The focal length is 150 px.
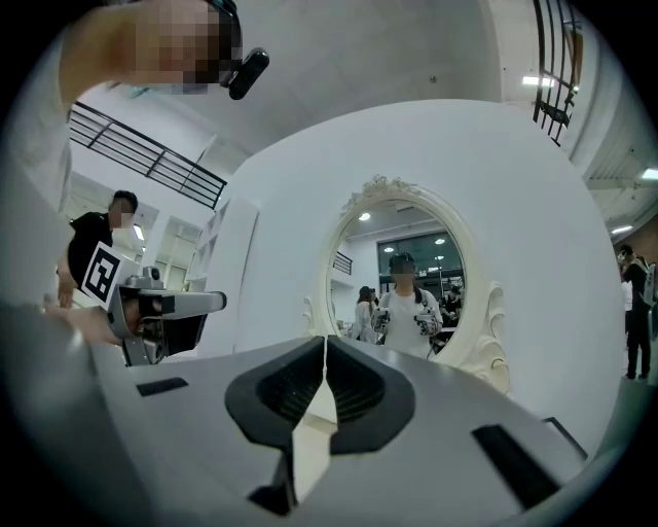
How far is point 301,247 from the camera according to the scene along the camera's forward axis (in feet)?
2.451

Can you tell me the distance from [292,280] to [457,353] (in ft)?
2.200

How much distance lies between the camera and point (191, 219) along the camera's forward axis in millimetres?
2335

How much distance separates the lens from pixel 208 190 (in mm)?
2818

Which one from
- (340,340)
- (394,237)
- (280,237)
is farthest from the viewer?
(280,237)

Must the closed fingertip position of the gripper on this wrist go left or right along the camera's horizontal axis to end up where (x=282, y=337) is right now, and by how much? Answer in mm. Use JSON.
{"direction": "left", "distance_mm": 226}

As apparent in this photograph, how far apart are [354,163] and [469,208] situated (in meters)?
0.566

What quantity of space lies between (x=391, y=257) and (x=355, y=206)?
24.2 centimetres

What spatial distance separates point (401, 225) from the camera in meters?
0.515

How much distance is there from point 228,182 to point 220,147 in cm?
212.3

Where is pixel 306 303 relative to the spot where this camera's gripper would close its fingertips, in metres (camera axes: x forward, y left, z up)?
(0.477, 0.089, -0.106)

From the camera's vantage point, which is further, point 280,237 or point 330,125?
point 330,125

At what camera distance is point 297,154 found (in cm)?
113.4

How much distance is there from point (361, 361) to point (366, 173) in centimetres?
73.2

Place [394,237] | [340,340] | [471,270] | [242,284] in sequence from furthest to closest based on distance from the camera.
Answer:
[242,284], [394,237], [471,270], [340,340]

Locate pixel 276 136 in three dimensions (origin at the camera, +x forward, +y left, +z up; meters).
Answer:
(3.941, 1.739, 3.907)

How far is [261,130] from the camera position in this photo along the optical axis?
11.958 ft

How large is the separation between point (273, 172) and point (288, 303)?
1.243m

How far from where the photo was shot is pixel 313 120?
11.753 ft

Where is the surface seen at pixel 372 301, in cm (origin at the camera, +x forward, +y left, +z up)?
(51.1, -13.8, -13.3)

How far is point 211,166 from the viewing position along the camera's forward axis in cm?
346.6

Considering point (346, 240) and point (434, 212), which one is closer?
point (434, 212)

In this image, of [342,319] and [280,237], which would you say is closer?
[342,319]

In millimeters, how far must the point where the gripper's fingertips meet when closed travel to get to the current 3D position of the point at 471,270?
437

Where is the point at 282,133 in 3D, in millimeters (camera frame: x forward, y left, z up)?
(3872, 1523, 3940)

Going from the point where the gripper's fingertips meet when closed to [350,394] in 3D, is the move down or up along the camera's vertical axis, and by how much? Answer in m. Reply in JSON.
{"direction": "down", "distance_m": 0.025}

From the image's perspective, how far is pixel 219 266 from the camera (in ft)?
2.997
